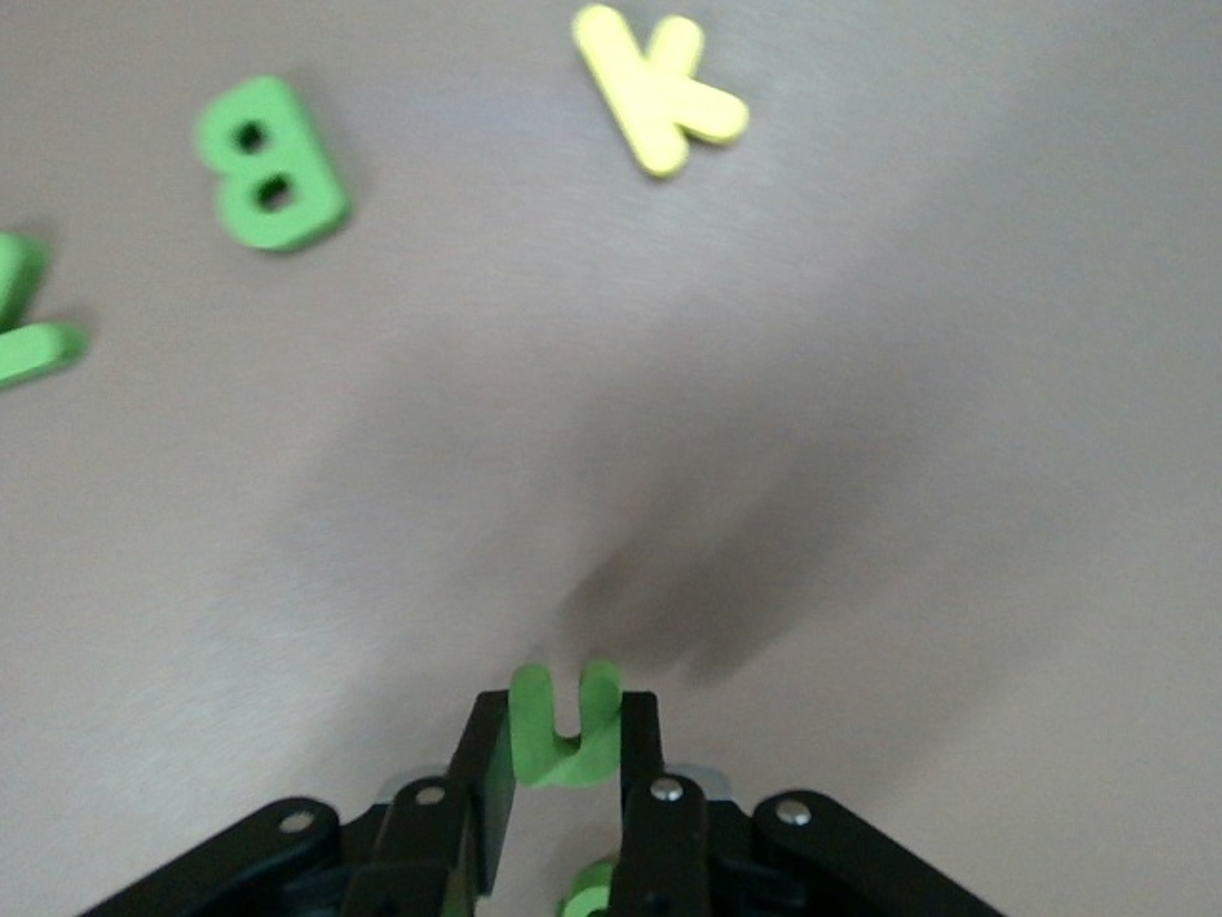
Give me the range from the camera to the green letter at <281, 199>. 15.9 centimeters.
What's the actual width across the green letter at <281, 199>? 2.4 centimeters.
